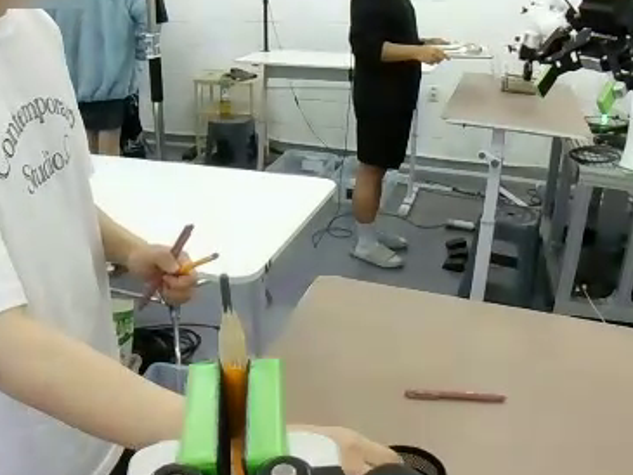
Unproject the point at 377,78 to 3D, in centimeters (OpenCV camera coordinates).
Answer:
(27.6, -69.3, 270.3)

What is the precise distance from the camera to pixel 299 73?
3.62m

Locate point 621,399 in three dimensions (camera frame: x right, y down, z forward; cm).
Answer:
(45.3, 23.3, 83.1)

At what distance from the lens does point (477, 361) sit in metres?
0.92

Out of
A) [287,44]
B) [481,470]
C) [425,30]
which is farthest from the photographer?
[287,44]

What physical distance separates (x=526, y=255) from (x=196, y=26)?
307.7 cm

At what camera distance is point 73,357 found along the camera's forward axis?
509 millimetres

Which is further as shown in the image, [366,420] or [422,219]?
[422,219]

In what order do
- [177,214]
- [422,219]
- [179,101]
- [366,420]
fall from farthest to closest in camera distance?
[179,101], [422,219], [177,214], [366,420]

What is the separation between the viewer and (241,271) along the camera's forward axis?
45.66 inches

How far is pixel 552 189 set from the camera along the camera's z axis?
10.751 feet

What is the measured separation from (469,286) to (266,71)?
1.74 metres

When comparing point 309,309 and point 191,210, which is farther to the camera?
point 191,210

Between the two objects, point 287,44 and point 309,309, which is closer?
point 309,309

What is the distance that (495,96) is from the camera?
2.75m

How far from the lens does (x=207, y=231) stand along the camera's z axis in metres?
1.32

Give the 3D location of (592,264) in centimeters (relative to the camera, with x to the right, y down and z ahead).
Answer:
(129.0, 12.4, 274.8)

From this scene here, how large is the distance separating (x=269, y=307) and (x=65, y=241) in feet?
7.03

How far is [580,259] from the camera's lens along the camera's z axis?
2787 millimetres

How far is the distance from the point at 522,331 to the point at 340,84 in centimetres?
359.1

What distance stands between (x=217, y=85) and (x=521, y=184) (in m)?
2.18

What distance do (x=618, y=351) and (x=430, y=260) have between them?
91.40 inches

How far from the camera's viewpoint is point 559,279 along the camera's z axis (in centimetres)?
267.0
